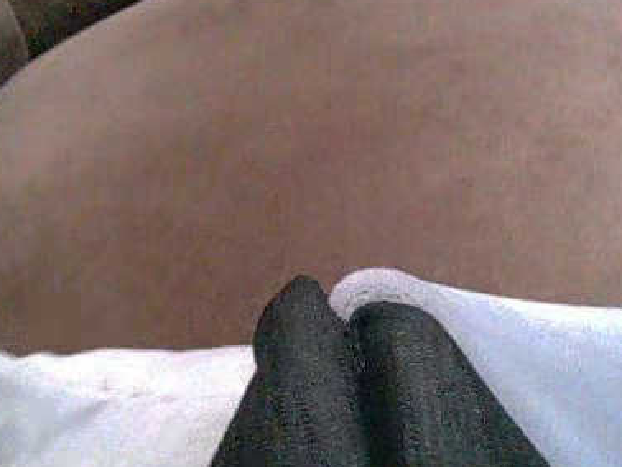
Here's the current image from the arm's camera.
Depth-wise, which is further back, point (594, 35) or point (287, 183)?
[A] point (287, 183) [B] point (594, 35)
B
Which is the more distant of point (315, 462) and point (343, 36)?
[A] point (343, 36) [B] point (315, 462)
A
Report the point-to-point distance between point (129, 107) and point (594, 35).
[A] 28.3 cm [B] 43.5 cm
A
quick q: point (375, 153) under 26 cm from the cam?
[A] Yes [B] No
B
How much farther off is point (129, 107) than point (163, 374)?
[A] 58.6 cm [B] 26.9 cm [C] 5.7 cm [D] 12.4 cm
B
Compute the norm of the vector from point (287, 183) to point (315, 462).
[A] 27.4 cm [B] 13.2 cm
A
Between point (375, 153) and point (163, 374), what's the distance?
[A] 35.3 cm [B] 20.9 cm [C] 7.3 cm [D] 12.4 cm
B
